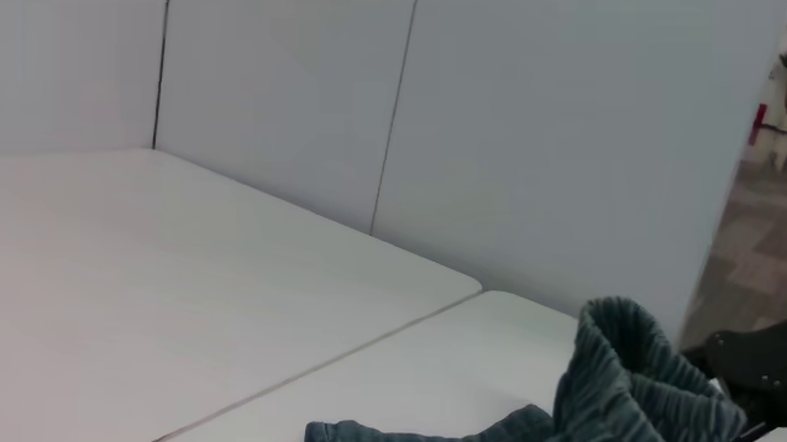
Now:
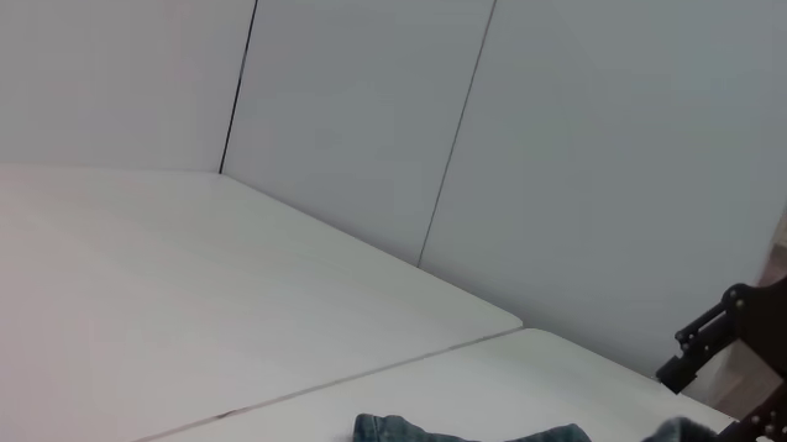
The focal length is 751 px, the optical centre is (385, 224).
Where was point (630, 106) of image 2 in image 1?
[577, 51]
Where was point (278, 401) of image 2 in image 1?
[221, 415]
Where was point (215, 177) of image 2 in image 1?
[146, 153]
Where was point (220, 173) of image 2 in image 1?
[152, 148]
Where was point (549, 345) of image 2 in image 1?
[509, 307]
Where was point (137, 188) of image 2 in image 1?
[61, 175]
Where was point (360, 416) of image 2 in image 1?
[310, 425]
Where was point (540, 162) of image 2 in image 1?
[488, 115]
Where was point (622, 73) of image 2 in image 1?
[566, 15]
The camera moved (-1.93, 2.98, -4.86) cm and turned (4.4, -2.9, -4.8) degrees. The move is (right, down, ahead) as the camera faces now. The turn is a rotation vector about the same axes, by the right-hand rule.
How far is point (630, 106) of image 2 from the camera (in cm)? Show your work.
In image 1: (577, 51)
Lens distortion: small
With the camera's turn undone = (577, 51) rotated by (-4.4, 2.9, 4.8) degrees = (627, 127)
Parallax in y = 127 - 106 = 21 px
Pixels from centre = 127 - 224 = -97 px
Depth = (focal length · move down - pixels from centre · move ahead) / parallax = (751 · 2.98 - (-97) · (-4.86)) / 21 = (2237.98 - 471.42) / 21 = 1766.56 / 21 = 84.1 cm
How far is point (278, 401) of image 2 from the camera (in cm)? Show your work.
In image 1: (221, 415)
Lens distortion: small
With the camera's turn undone = (221, 415) rotated by (-4.4, 2.9, 4.8) degrees = (239, 462)
Parallax in y = 462 - 401 = 61 px
Pixels from centre = 462 - 224 = 238 px
Depth = (focal length · move down - pixels from centre · move ahead) / parallax = (751 · 2.98 - 238 · (-4.86)) / 61 = (2237.98 - (-1156.68)) / 61 = 3394.66 / 61 = 55.7 cm
